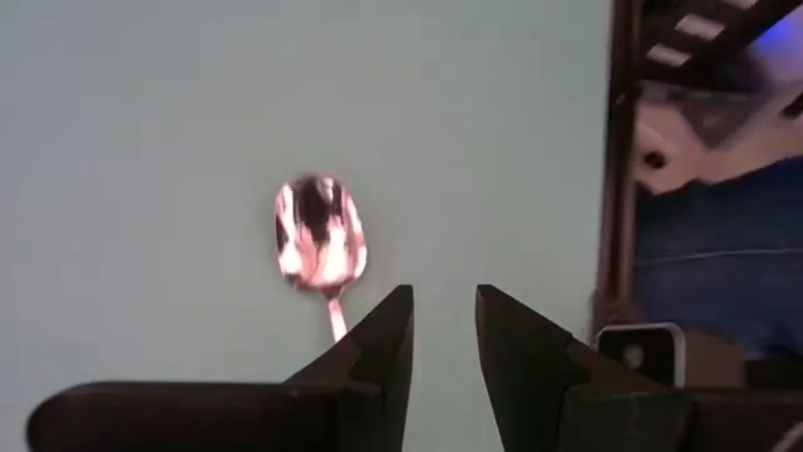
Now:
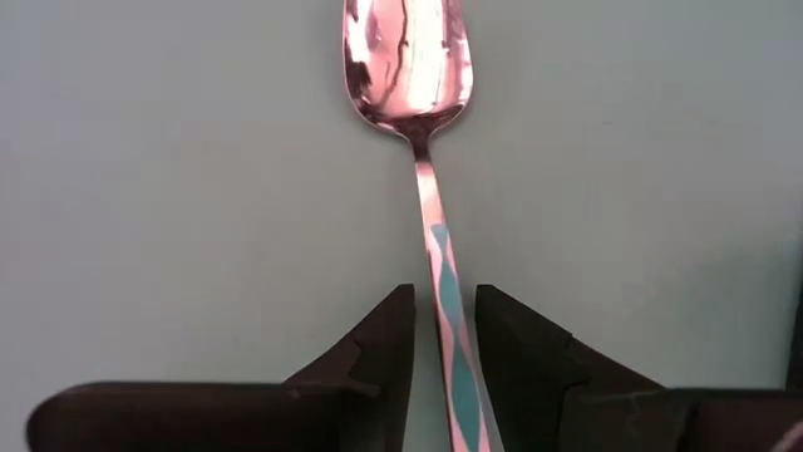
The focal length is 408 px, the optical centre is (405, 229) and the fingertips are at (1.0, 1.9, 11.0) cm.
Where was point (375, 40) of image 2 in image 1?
[299, 224]
